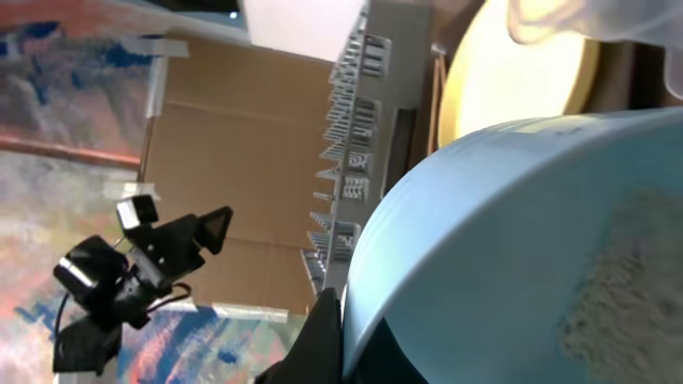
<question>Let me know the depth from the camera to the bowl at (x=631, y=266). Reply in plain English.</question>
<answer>113 mm, roughly.</answer>
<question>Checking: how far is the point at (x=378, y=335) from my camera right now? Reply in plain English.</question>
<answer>Around 66 mm.</answer>
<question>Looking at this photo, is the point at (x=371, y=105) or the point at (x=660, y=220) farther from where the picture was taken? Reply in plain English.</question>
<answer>The point at (x=371, y=105) is deeper.</answer>
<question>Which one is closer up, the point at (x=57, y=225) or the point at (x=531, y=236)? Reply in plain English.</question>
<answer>It looks like the point at (x=531, y=236) is nearer.</answer>
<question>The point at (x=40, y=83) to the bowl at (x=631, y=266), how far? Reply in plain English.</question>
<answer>1375 mm or so.</answer>
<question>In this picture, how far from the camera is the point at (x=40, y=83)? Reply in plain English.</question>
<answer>1015 mm, roughly.</answer>
